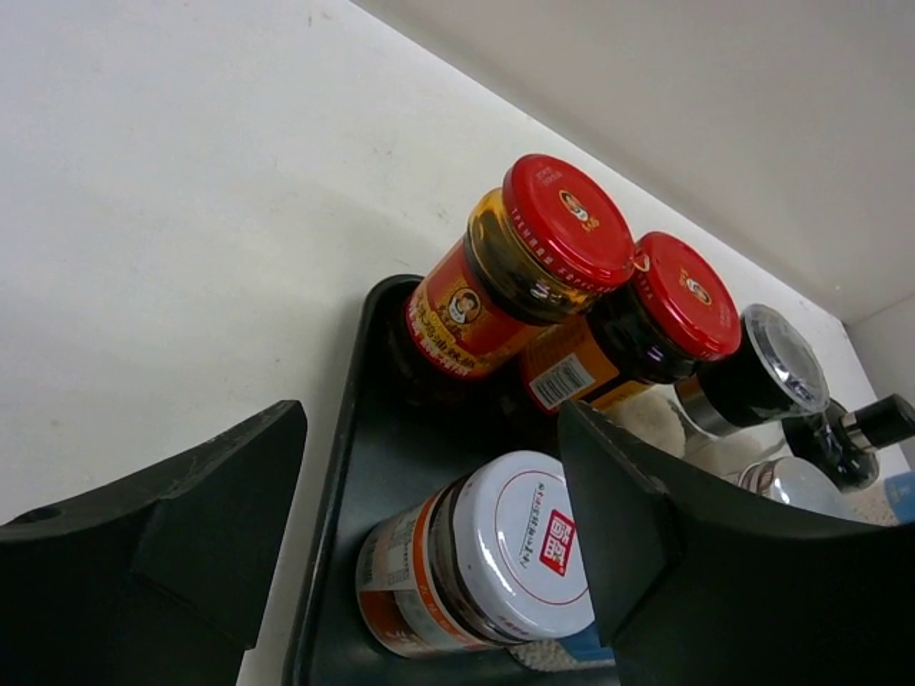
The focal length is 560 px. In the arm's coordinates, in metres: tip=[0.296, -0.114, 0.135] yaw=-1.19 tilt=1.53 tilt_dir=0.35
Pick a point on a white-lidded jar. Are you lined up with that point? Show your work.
White-lidded jar: pixel (478, 570)
Going straight down, the gripper lands at: (274, 539)
Error right in the picture ≈ 0.038 m
Error up in the picture ≈ -0.028 m
Picture right, in the arm's axes = (cos(yaw), sin(yaw)) = (cos(-1.19), sin(-1.19)) = (0.372, -0.928)
Picture up, in the arm's axes = (-sin(yaw), cos(yaw)) = (0.928, 0.372)
Move = error right × picture right + error up × picture up = 0.038 × (0.372, -0.928) + (-0.028) × (0.928, 0.372) = (-0.012, -0.046) m
New position = tip + move = (0.296, -0.114) + (-0.012, -0.046) = (0.284, -0.160) m
Distance to move = √((-0.012)² + (-0.046)²) = 0.048 m
Lined up (within 0.02 m)? 0.048 ≥ 0.02, so no
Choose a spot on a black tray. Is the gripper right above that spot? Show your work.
Black tray: pixel (398, 450)
Going straight down, the gripper lands at: (274, 539)
Error right in the picture ≈ 0.054 m
Error up in the picture ≈ 0.054 m
Picture right, in the arm's axes = (cos(yaw), sin(yaw)) = (cos(-1.19), sin(-1.19)) = (0.372, -0.928)
Picture up, in the arm's axes = (-sin(yaw), cos(yaw)) = (0.928, 0.372)
Move = error right × picture right + error up × picture up = 0.054 × (0.372, -0.928) + 0.054 × (0.928, 0.372) = (0.070, -0.030) m
New position = tip + move = (0.296, -0.114) + (0.070, -0.030) = (0.366, -0.144) m
Distance to move = √(0.070² + (-0.030)²) = 0.076 m
Lined up (within 0.02 m)? 0.076 ≥ 0.02, so no
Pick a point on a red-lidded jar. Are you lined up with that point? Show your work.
Red-lidded jar: pixel (548, 243)
Going straight down, the gripper lands at: (274, 539)
Error right in the picture ≈ 0.041 m
Error up in the picture ≈ 0.077 m
Picture right, in the arm's axes = (cos(yaw), sin(yaw)) = (cos(-1.19), sin(-1.19)) = (0.372, -0.928)
Picture up, in the arm's axes = (-sin(yaw), cos(yaw)) = (0.928, 0.372)
Move = error right × picture right + error up × picture up = 0.041 × (0.372, -0.928) + 0.077 × (0.928, 0.372) = (0.087, -0.009) m
New position = tip + move = (0.296, -0.114) + (0.087, -0.009) = (0.383, -0.123) m
Distance to move = √(0.087² + (-0.009)²) = 0.087 m
Lined up (within 0.02 m)? 0.087 ≥ 0.02, so no
